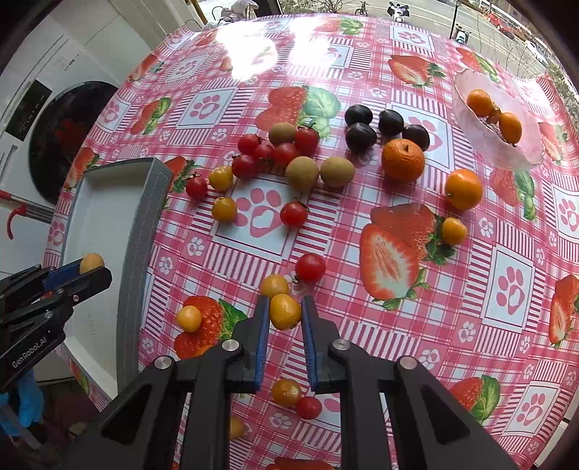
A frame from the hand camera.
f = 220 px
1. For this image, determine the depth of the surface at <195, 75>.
roughly 10.7 inches
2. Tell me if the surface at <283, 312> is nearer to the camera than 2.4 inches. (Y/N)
N
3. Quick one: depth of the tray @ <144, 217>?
roughly 7.7 inches
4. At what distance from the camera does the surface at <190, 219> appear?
roughly 8.2 inches
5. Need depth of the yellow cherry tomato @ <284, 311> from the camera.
roughly 4.3 inches
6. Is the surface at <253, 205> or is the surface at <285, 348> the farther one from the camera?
the surface at <253, 205>
